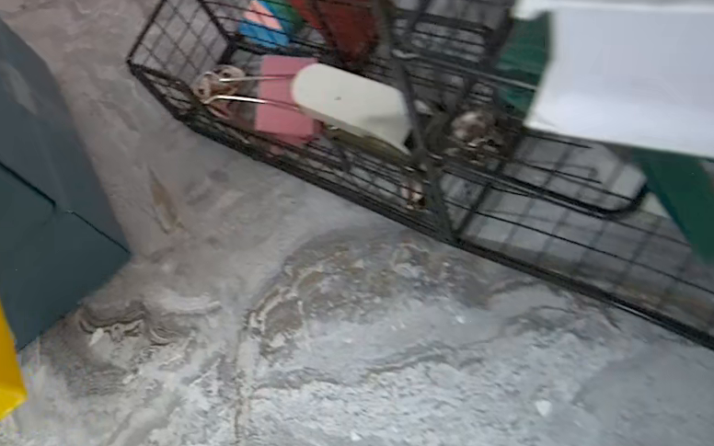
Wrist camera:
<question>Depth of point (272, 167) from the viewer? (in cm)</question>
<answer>38.2 cm</answer>
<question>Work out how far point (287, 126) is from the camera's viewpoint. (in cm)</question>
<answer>35.6 cm</answer>
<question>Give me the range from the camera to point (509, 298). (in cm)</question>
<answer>32.1 cm</answer>
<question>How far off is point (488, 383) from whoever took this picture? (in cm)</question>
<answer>30.9 cm</answer>
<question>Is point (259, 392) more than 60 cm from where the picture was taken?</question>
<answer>No</answer>
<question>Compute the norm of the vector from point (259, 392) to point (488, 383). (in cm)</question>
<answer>10.8 cm</answer>
